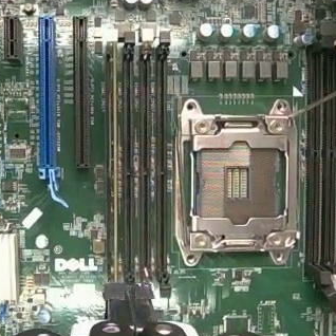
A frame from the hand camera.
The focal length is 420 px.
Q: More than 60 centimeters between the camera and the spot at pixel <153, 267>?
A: No.
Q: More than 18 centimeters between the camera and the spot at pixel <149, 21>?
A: Yes.
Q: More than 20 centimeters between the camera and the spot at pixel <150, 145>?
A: Yes.
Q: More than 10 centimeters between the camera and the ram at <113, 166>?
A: Yes.
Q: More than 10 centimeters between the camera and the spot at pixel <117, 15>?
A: Yes.
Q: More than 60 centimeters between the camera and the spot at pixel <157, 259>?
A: No.
